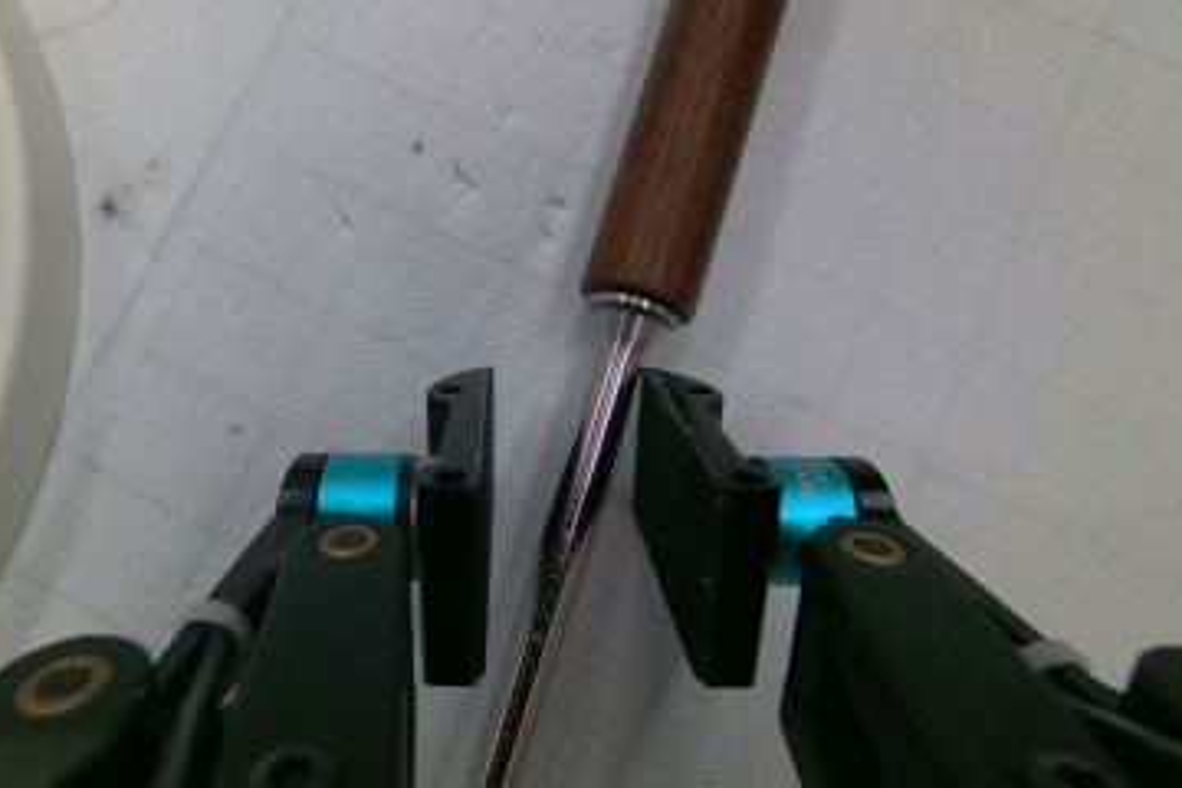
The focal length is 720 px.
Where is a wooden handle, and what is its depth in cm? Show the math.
Position in the image: (671, 188)
Edges: (630, 131), (737, 163)
Span in pixels = sqrt((737 - 630)^2 + (163 - 131)^2) = 112 px
Physical span: about 1.7 cm
Distance from the camera = focal length * physical span / span in pixels = 720 * 1.7 / 112 = 10.9 cm
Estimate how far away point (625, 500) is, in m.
0.11
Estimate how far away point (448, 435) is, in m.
0.08
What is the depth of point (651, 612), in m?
0.11
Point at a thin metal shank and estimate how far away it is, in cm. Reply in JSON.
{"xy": [635, 323], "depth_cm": 10.2}
